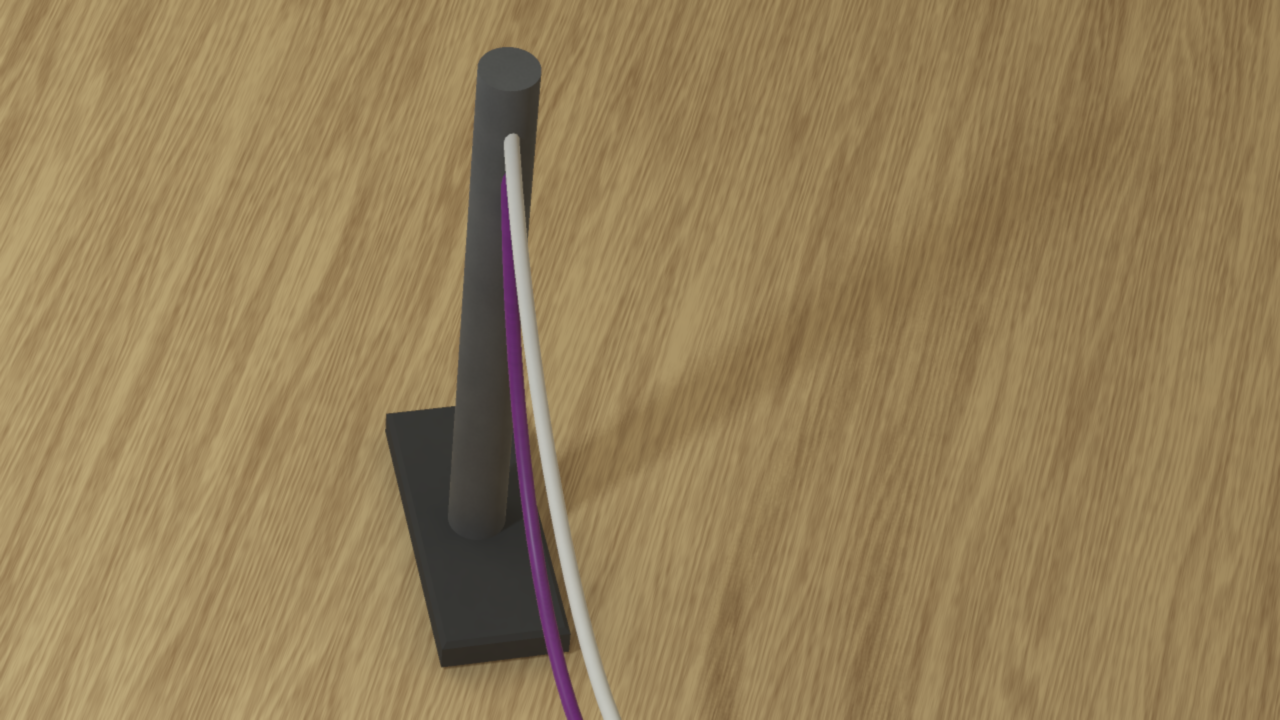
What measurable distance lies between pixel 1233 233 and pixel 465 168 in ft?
1.089

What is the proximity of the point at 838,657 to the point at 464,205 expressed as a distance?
28.1 cm

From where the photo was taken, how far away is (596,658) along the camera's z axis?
1447mm

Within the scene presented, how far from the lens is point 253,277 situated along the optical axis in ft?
5.776

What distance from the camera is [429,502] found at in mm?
1664

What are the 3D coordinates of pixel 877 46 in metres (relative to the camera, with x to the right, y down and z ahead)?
(0.106, -0.140, 1.886)

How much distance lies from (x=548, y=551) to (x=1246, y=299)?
34.1 cm

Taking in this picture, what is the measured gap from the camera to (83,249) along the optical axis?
1.764m

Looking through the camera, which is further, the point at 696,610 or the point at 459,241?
the point at 459,241

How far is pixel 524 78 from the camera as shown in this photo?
1481 millimetres

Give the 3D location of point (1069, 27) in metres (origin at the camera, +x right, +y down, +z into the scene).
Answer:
(0.193, -0.150, 1.904)

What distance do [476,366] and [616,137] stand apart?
27.6 cm

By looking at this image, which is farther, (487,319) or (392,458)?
(392,458)

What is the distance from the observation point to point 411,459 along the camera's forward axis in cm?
167.9

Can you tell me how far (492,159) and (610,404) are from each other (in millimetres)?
246

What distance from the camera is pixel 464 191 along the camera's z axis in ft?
5.919

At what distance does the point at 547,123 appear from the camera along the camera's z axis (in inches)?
72.29

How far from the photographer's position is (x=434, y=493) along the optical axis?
166.8 centimetres

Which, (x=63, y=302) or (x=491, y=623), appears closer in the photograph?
(x=491, y=623)

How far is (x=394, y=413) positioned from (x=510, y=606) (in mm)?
108

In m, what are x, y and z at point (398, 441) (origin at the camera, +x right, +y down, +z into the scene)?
(-0.096, 0.032, 1.685)
